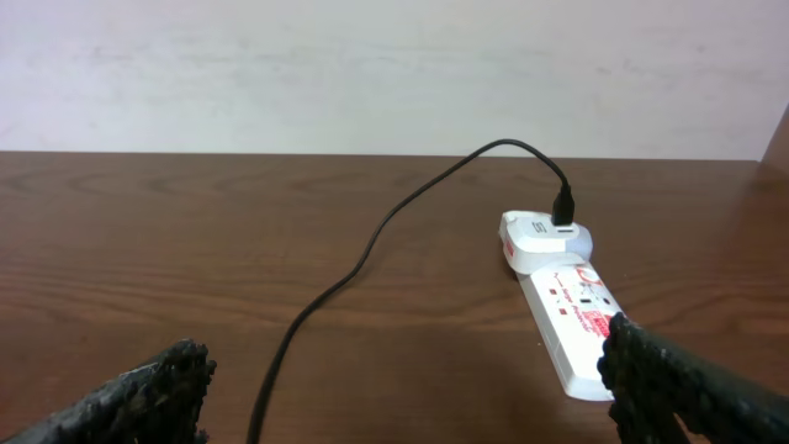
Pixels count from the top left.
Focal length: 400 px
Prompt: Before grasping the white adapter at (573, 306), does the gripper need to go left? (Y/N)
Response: N

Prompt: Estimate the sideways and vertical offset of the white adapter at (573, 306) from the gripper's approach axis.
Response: Right 140 millimetres, down 116 millimetres

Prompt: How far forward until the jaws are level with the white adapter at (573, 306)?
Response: About 180 millimetres

